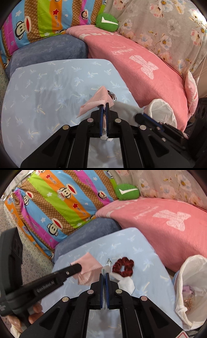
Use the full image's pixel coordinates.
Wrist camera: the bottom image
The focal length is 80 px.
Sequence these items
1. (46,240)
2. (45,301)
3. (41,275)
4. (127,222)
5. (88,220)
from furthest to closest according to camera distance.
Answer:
(88,220) > (46,240) > (41,275) > (127,222) > (45,301)

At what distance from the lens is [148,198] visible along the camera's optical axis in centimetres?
69.5

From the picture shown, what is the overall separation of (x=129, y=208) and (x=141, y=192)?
1.885 feet

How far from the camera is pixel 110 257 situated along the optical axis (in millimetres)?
353

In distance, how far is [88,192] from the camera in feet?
2.407

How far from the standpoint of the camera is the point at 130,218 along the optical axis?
463 millimetres

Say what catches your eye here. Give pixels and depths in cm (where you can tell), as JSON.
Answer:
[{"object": "striped monkey-print cover", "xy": [62, 202], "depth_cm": 65.8}, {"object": "white tissue", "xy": [126, 283], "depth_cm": 20.6}, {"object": "pink cloth", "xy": [89, 268], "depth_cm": 16.7}, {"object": "dark red scrunchie", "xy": [122, 267], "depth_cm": 29.0}, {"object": "white plastic bag", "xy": [191, 286]}]

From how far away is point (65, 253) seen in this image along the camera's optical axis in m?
0.648

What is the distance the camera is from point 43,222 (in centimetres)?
66.5

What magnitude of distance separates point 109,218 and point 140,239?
51.1 cm

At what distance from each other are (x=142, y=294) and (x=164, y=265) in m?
0.299

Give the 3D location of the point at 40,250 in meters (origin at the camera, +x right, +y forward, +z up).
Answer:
(-0.782, 0.749, 0.080)

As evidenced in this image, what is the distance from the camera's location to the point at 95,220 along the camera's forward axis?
88.5cm

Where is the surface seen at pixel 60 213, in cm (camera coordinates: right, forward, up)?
(-50.6, 72.1, 50.1)

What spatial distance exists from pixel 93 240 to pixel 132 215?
32.0cm

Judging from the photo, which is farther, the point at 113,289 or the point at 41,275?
the point at 41,275

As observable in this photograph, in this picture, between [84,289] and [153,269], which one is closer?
[153,269]

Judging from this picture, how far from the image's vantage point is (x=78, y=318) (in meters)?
0.045
